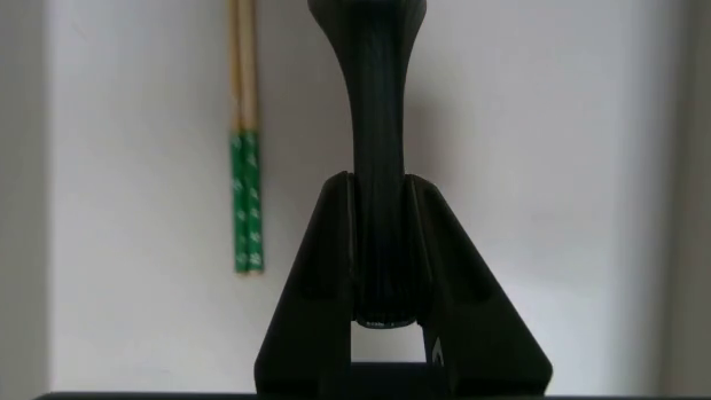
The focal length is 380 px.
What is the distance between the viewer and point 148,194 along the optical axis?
20.5cm

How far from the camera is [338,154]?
19.8 centimetres

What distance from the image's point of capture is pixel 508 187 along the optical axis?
204mm

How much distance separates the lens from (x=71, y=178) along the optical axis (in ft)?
0.651

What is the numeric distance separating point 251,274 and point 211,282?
0.024 metres

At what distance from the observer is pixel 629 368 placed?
8.10 inches

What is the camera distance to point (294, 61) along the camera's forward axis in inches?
7.63

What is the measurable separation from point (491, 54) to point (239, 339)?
0.205 meters

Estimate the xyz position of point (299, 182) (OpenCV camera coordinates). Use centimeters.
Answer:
(-3.0, -0.9, 20.2)

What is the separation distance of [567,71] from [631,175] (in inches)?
2.59

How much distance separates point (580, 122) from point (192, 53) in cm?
20.6

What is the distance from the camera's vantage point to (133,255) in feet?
0.677

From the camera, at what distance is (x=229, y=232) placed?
0.207m

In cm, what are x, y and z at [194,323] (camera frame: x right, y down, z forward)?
(-9.1, 7.0, 21.1)

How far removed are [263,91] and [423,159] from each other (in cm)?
9.3

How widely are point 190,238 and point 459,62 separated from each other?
0.570ft

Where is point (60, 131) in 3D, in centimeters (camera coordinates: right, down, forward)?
(-15.7, -3.6, 19.5)

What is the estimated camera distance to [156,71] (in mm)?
195
